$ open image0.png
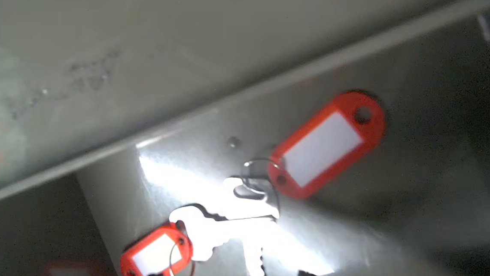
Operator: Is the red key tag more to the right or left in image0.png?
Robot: Right.
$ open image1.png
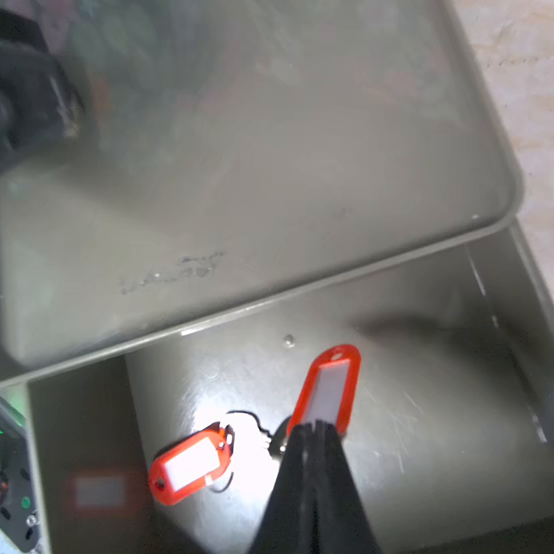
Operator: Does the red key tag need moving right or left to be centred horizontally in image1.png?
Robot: Right.
